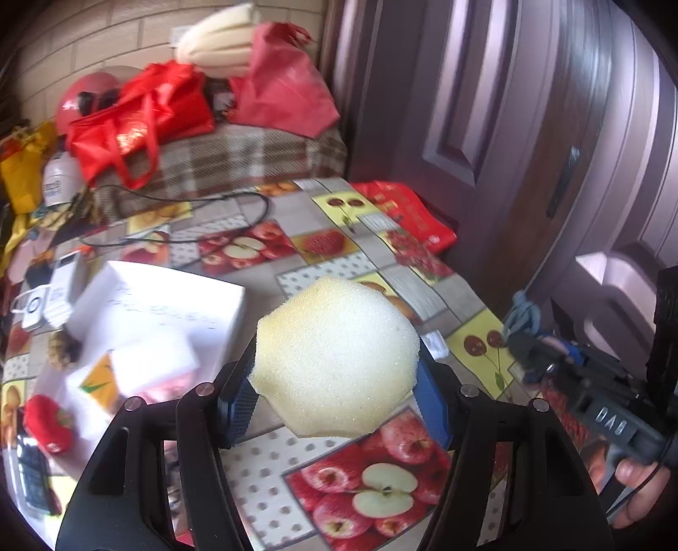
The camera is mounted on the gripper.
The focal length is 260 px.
3D dist the surface at (349, 466) to the surface at (414, 141): 84.0 centimeters
real distance the surface at (485, 182) to the surface at (302, 249): 49.6 centimeters
the surface at (241, 454) observed depth: 20.1 centimeters
the surface at (169, 227) to the surface at (241, 454) straight line: 43.4 centimeters
the surface at (349, 466) z-depth: 20.8 centimeters
closest to lens, the surface at (485, 182) or the surface at (169, 227): the surface at (169, 227)
the surface at (426, 154) z-depth: 70.7 centimeters
the surface at (414, 141) z distance from camera: 72.5 centimeters
